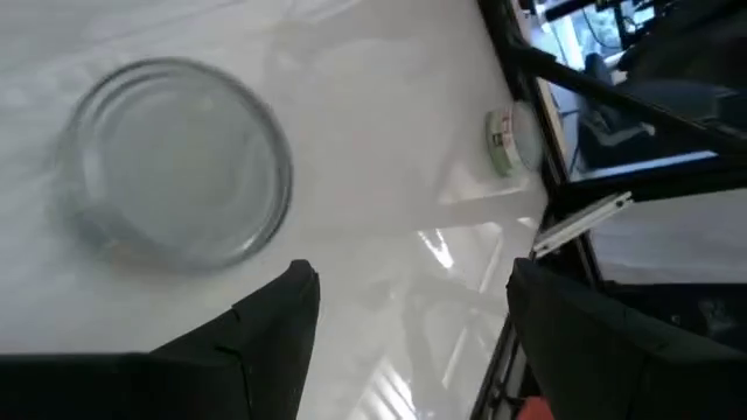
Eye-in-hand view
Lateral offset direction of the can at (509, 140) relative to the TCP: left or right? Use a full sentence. Measured against the claw, the can at (509, 140) lies right.
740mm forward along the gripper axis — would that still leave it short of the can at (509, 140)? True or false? false
